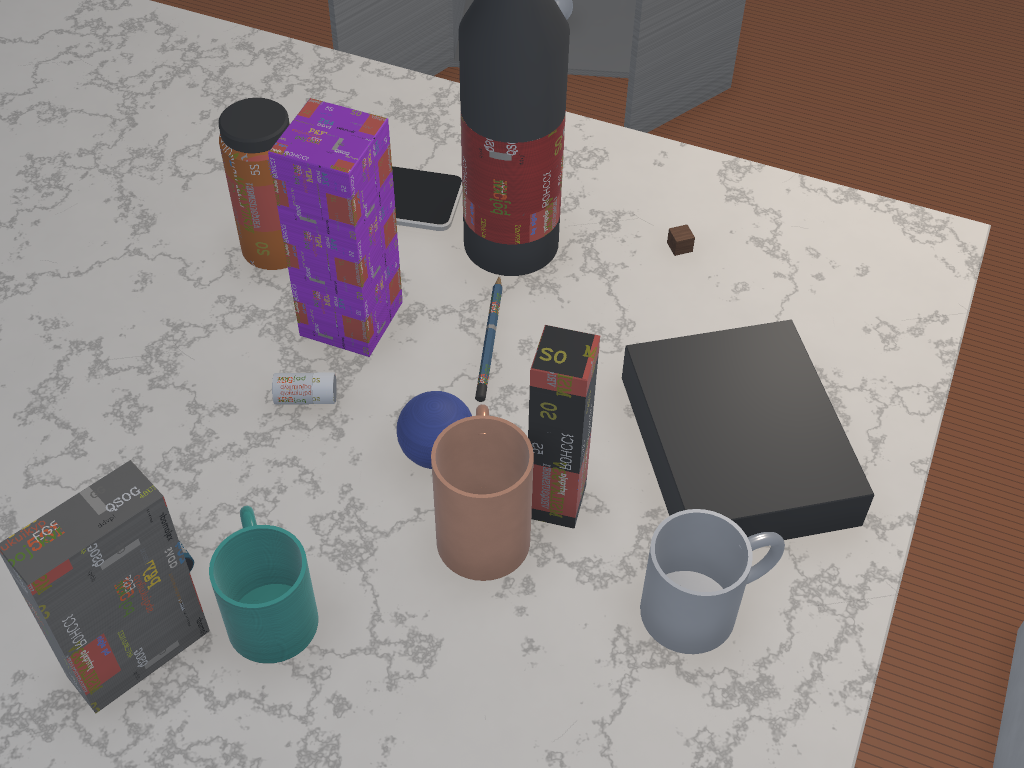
1. How long would a straight line from the box at (108, 584) to the spot at pixel (412, 547) be (cm)? Tell me briefly.
Estimated: 24.6 centimeters.
2. I need to know: is the box at (108, 584) over 40 centimeters from the camera? (yes/no)
Yes.
3. In the actual world, the mug at (485, 520) is how far from the spot at pixel (440, 370) (cm)? Tell me briefly.
Roughly 22.5 centimeters.
4. What distance is there between the spot at pixel (392, 203) and the spot at pixel (805, 671) (cm)? Tell me briefly.
approx 48.5 centimeters
5. Work out how far the mug at (485, 520) is from the camera's viewpoint. Answer in cm. Tell me briefly.
It's about 91.8 centimeters away.
6. What depth does the camera see the spot at pixel (255, 162) at (cm)? Tell me briefly.
It's 107.9 centimeters away.
